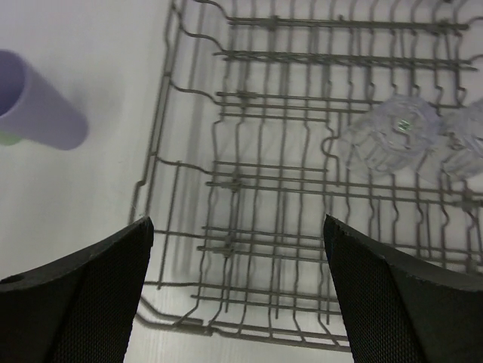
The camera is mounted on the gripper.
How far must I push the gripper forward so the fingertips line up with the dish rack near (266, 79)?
11.8 inches.
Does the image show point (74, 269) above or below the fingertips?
Point (74, 269) appears below the fingertips in the image.
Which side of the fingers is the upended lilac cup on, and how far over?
For the upended lilac cup: 8.8 inches left.
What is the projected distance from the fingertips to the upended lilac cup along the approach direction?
7.5 inches more.
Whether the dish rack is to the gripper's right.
yes
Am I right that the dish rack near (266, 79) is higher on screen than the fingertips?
Yes.
